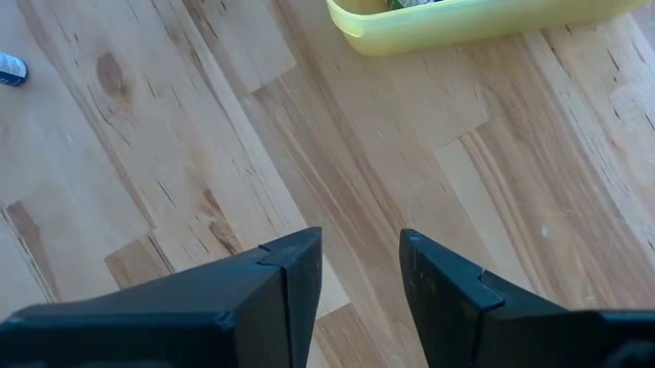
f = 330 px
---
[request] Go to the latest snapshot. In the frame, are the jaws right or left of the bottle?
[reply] right
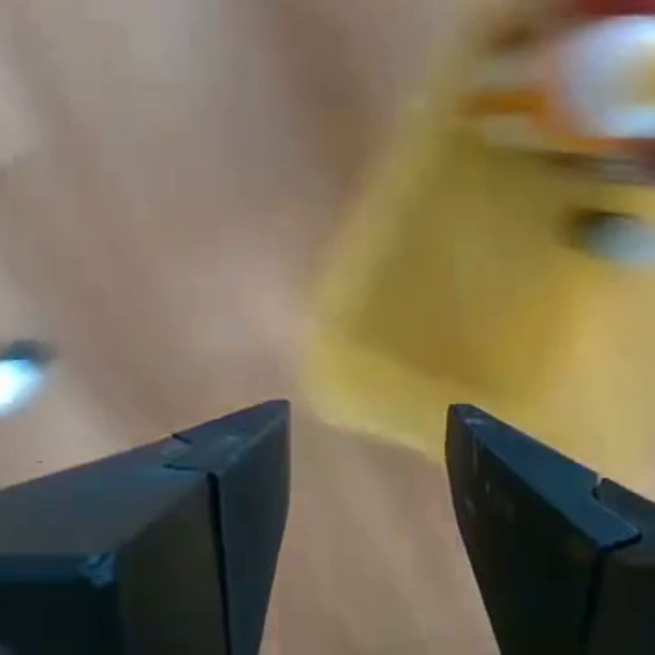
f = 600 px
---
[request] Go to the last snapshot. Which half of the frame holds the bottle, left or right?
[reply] right
